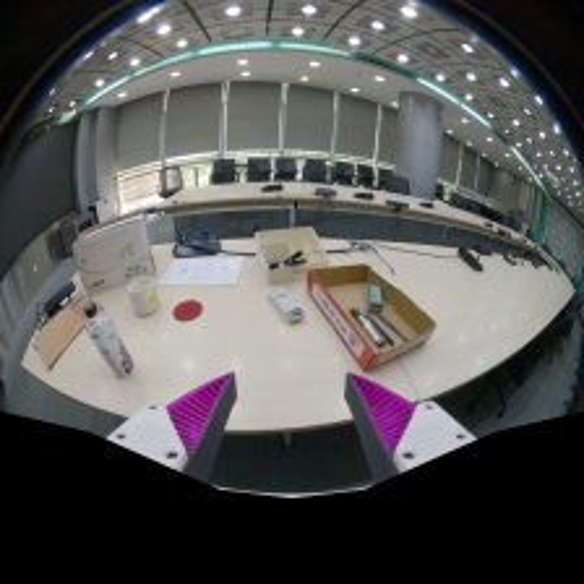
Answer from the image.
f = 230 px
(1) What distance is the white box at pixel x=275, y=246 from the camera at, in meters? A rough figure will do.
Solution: It's 0.78 meters away.
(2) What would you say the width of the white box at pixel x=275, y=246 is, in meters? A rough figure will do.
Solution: About 0.22 meters.
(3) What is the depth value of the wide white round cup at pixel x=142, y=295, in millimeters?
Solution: Looks like 531 millimeters.
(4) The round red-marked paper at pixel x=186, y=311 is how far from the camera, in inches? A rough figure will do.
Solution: 24 inches from the camera.
